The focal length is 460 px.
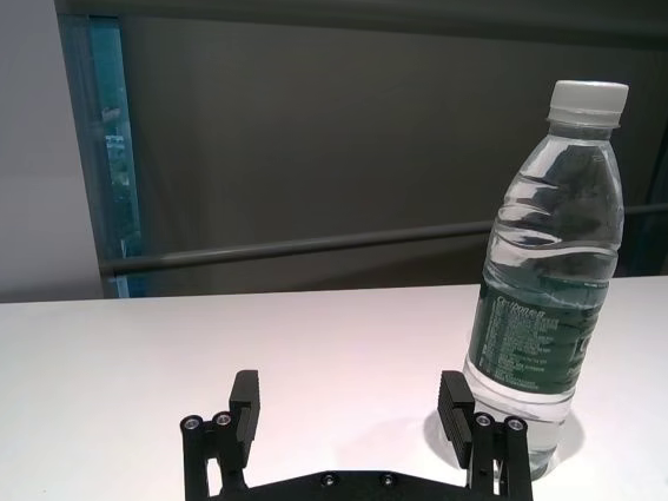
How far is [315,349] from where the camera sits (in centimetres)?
41.5

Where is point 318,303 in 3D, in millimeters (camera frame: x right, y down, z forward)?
(-17, 57, 499)

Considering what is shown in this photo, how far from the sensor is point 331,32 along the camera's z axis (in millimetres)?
828

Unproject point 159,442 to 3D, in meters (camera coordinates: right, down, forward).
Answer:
(-0.116, 0.128, 0.302)

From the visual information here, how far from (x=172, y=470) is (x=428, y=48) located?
0.852 meters

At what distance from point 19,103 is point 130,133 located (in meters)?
0.324

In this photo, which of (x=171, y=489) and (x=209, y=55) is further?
(x=209, y=55)

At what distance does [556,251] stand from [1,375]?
1.356 feet

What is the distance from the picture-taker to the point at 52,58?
46.4 cm

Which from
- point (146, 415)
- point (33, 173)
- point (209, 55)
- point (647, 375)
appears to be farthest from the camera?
point (209, 55)

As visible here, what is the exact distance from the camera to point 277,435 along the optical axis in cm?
31.2

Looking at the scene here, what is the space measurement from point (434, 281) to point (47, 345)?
845 millimetres

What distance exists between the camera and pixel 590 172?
0.222 metres

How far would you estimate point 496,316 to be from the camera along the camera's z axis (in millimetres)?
256

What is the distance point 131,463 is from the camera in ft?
0.934

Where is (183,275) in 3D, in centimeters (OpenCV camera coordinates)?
(-29.7, 4.9, 90.3)

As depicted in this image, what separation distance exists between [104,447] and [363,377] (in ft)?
0.640

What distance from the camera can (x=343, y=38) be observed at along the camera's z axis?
83.6 centimetres

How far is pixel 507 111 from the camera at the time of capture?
3.256 ft

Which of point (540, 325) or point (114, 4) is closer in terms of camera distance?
point (540, 325)

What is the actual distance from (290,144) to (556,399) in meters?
0.713

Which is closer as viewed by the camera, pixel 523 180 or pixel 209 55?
pixel 523 180

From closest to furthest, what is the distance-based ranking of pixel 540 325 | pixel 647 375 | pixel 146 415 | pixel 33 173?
pixel 540 325, pixel 146 415, pixel 647 375, pixel 33 173
